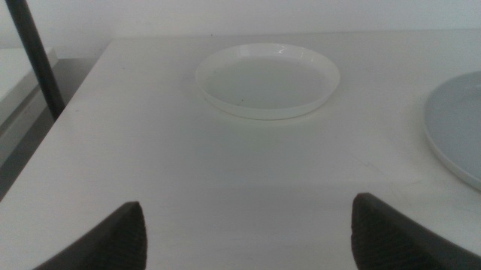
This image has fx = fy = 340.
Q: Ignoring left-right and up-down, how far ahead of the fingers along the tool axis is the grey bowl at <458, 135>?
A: Roughly 0.229 m
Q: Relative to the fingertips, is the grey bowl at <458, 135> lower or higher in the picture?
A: Higher
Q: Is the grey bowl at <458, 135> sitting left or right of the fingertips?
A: Right
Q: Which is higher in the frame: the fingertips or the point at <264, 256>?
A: The fingertips
